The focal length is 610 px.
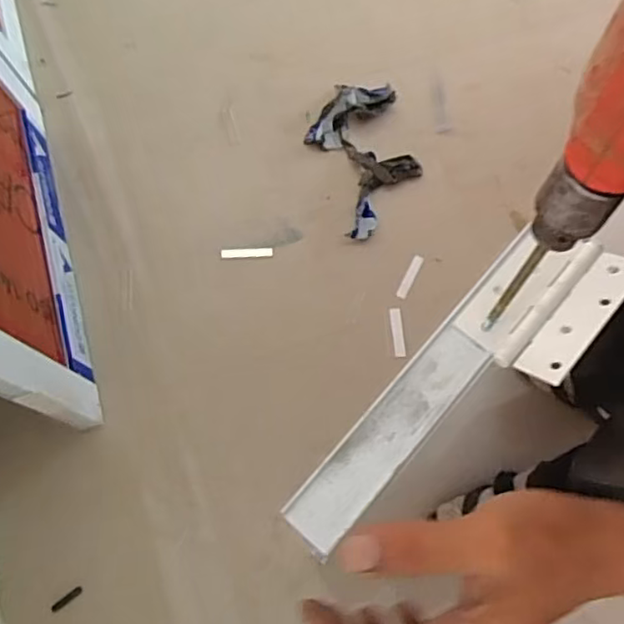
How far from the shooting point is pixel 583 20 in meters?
1.443

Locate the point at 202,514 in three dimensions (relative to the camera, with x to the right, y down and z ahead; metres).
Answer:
(-0.204, 0.377, 1.135)

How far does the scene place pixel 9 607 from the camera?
1043 mm

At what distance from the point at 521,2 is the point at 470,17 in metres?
0.141

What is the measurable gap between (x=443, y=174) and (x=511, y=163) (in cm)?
15.2

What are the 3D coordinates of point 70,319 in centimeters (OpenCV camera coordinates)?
(-46.1, 1.4, 118.3)

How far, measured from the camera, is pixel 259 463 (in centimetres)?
118.1

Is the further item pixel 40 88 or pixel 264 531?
pixel 40 88

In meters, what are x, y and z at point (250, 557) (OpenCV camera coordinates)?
(-0.110, 0.442, 1.090)

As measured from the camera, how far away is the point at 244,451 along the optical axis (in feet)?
3.911

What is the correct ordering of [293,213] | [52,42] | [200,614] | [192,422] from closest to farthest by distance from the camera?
1. [200,614]
2. [192,422]
3. [293,213]
4. [52,42]

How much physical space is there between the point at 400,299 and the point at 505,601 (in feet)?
3.344

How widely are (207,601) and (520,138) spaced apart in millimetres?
1159

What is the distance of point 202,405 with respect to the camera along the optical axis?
1224 millimetres

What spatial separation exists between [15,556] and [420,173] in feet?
3.588

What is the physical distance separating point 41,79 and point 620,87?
1561 mm

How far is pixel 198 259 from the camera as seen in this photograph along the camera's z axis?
1.315m

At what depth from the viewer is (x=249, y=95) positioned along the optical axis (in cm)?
144.8

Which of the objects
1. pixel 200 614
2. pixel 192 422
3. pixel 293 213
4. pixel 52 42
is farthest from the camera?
pixel 52 42

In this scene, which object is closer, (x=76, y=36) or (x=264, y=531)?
(x=264, y=531)

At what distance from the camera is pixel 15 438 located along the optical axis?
113.9 cm

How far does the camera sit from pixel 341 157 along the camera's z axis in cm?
140.1

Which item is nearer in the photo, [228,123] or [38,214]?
[38,214]
